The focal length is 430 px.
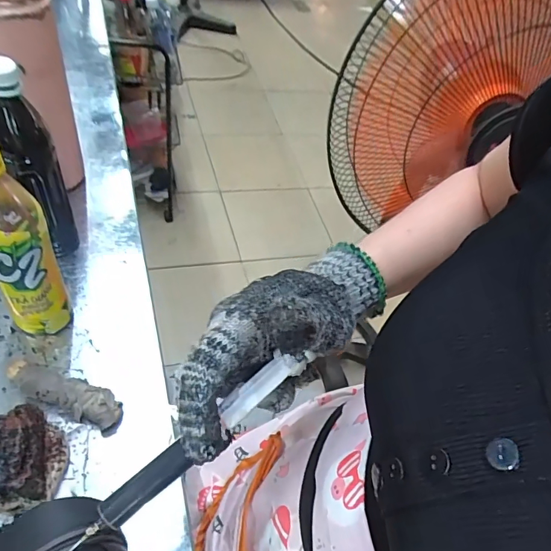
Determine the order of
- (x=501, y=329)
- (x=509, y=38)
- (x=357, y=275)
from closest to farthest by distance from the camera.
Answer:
1. (x=501, y=329)
2. (x=357, y=275)
3. (x=509, y=38)

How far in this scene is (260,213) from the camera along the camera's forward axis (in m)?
1.850

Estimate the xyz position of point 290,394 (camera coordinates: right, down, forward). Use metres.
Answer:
(0.010, 0.080, 0.274)

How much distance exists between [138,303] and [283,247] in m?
1.346

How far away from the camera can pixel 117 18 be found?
1277 mm

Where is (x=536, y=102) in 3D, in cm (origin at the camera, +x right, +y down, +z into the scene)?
(15.6, -9.9, 28.2)

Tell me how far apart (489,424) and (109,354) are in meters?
0.427

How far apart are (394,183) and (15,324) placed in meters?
0.684

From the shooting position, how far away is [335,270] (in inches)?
11.52

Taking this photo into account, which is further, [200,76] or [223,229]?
[200,76]

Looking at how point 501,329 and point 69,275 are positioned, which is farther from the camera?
point 69,275

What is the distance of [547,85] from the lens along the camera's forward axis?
0.929ft

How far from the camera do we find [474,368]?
16.9 centimetres

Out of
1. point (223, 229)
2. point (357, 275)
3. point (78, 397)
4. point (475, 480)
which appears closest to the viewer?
point (475, 480)

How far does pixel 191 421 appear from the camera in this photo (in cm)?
21.5

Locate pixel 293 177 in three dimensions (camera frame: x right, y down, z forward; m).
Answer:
(0.079, -0.399, 1.975)

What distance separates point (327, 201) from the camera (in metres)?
1.965

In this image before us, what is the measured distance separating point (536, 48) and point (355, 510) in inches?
26.42

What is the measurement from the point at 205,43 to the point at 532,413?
2902mm

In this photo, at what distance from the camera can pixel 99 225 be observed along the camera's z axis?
615 millimetres

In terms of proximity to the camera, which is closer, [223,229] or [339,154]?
[339,154]

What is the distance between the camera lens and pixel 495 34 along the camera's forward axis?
2.065 ft

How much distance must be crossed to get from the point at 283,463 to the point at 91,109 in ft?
2.280
